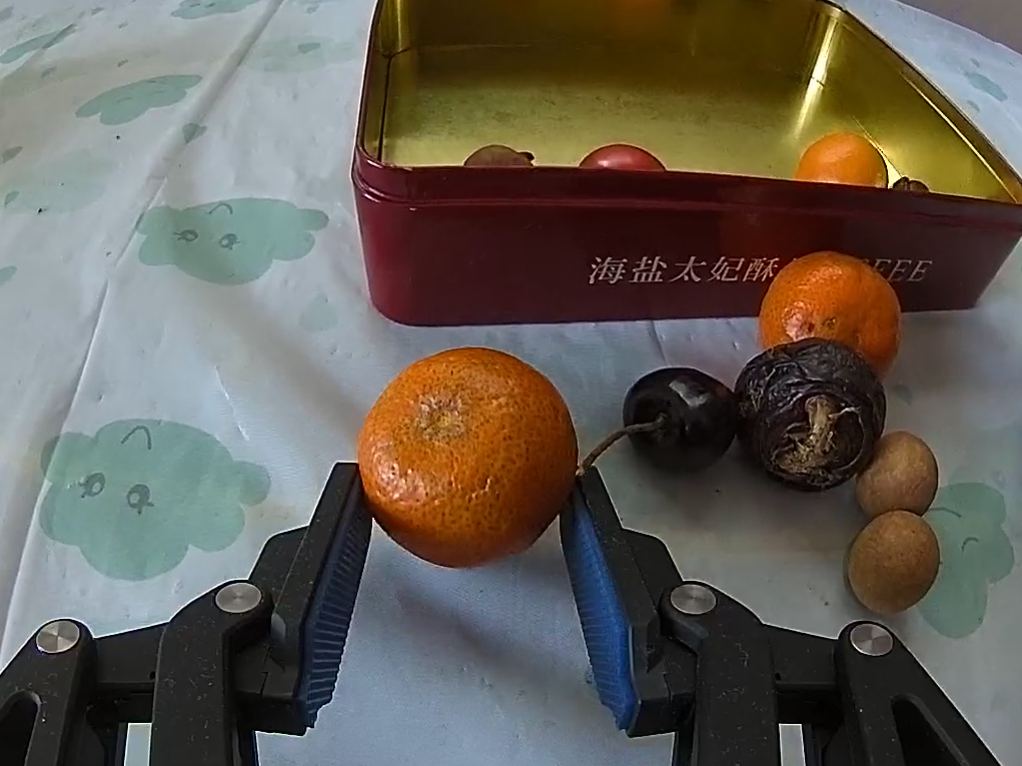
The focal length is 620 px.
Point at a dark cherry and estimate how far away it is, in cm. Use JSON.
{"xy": [681, 420], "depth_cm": 13.0}
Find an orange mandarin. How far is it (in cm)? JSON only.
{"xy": [467, 457], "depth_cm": 10.2}
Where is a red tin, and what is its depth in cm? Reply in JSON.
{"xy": [661, 254], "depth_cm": 15.3}
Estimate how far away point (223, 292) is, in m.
0.18
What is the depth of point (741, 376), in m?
0.14
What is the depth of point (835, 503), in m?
0.13
